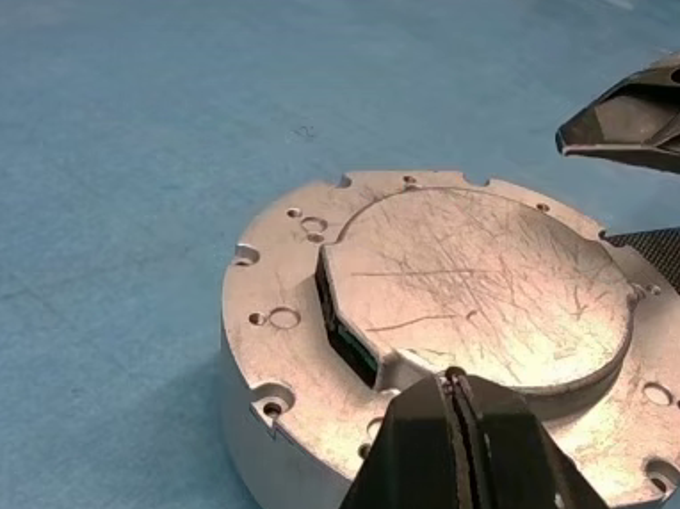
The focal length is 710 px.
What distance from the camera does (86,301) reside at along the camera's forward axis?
0.177 metres

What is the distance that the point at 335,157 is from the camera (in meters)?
0.258

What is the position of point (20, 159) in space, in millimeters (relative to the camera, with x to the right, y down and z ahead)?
(-98, -29, 223)

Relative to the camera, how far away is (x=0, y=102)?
248mm

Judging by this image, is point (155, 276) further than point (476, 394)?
Yes

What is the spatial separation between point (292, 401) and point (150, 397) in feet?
0.187

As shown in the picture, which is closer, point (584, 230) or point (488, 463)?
point (488, 463)

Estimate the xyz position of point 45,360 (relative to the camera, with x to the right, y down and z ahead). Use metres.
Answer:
(-0.066, 0.024, 0.160)

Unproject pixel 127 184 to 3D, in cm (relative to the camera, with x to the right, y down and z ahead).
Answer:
(-6.5, -2.1, 22.2)

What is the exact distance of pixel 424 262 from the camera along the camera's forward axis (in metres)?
0.131

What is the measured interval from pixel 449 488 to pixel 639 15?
53.6 cm

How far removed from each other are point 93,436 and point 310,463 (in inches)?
2.46

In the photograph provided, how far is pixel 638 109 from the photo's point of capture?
14.0 cm

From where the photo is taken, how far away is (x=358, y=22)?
15.03 inches

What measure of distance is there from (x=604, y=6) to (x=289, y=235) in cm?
46.5

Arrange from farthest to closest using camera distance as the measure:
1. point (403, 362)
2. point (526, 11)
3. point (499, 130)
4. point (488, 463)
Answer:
point (526, 11) > point (499, 130) > point (403, 362) > point (488, 463)

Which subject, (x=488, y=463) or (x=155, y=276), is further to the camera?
(x=155, y=276)

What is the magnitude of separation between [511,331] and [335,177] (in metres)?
0.137

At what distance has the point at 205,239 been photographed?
20.6 centimetres

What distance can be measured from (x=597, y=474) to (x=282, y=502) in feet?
0.167

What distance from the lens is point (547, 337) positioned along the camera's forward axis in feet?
0.388

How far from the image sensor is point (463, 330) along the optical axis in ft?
0.384

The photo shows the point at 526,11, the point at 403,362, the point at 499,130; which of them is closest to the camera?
the point at 403,362
